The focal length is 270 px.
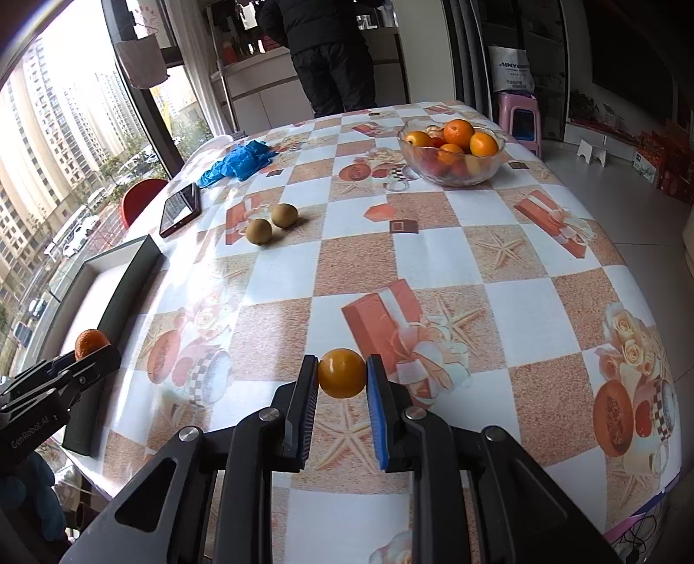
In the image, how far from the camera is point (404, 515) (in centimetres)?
9.8

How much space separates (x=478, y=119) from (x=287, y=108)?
1366mm

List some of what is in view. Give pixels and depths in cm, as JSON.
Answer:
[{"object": "small yellow tomato", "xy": [342, 373], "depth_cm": 10.8}]

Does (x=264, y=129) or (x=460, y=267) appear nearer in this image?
(x=460, y=267)

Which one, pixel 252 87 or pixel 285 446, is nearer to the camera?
pixel 285 446

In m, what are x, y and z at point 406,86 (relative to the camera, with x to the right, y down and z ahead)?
(0.377, -1.202, 1.141)

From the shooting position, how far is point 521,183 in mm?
237

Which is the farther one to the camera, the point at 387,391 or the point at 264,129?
the point at 264,129

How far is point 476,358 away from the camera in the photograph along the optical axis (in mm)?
144

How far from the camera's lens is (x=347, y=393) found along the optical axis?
11.1cm

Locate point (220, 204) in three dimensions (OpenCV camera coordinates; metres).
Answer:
(-0.179, -0.138, 0.352)

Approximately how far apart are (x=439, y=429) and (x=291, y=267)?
0.186 m

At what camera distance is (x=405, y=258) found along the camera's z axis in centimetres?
20.5

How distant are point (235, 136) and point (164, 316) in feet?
4.726

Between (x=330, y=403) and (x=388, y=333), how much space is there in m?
0.057

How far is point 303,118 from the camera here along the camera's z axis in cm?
137.8

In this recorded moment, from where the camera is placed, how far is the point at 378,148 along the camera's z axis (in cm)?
35.7

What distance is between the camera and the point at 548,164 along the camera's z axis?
1219 millimetres
